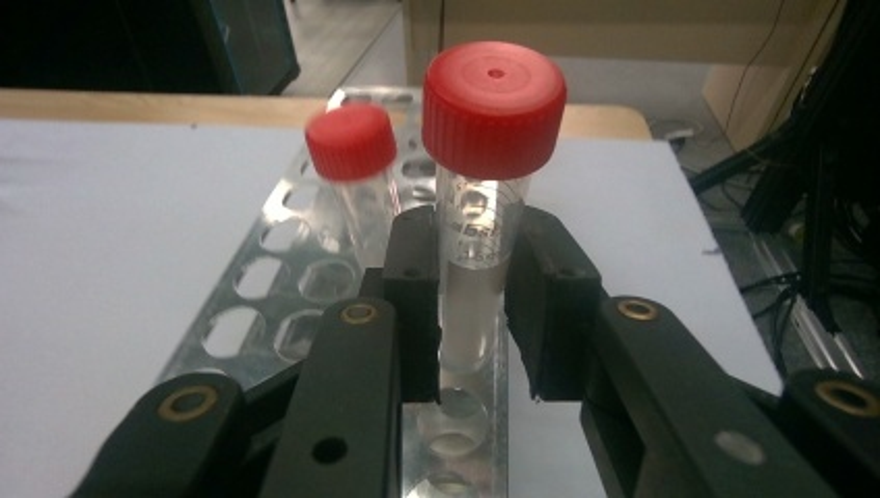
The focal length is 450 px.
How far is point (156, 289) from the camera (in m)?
0.255
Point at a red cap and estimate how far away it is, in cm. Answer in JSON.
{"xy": [492, 104], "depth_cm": 6.1}
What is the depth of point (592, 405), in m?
0.077
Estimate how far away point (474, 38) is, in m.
1.379
